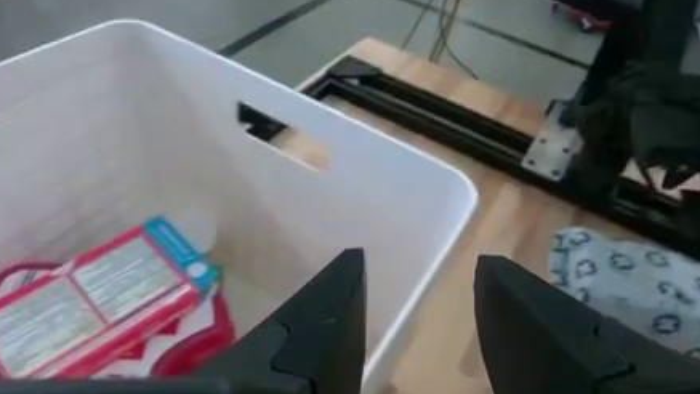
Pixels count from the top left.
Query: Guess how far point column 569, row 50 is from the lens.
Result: Depth: 105.8 in.
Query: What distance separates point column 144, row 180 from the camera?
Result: It's roughly 16.8 in from the lens.
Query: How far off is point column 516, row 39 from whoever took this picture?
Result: Roughly 106.8 in.
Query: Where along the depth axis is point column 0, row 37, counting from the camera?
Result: Its depth is about 88.0 in.
